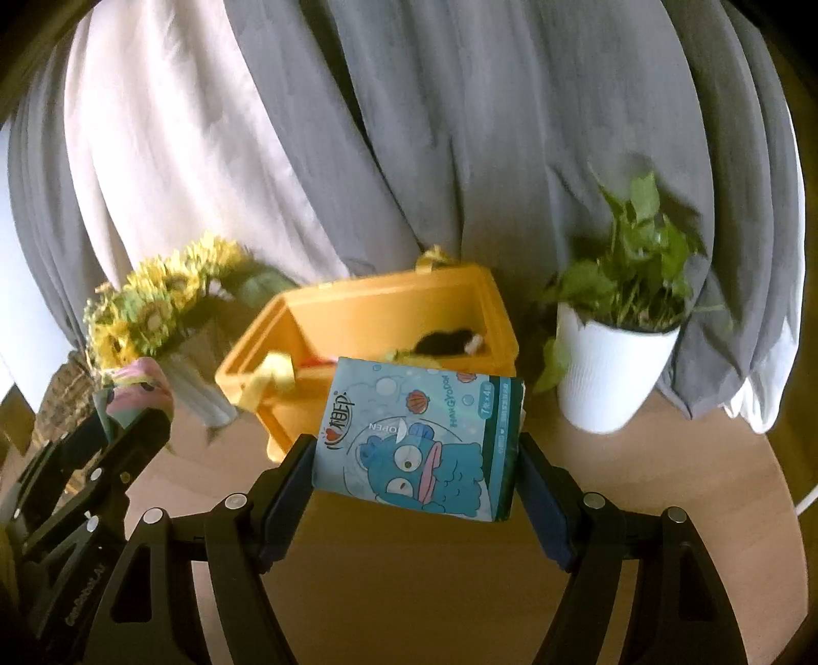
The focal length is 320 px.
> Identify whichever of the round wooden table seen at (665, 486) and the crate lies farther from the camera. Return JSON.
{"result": "crate"}
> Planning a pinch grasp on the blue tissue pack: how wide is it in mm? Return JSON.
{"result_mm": 47}
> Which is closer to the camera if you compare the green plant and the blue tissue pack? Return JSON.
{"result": "blue tissue pack"}
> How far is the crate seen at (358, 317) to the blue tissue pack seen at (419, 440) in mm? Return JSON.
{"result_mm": 336}
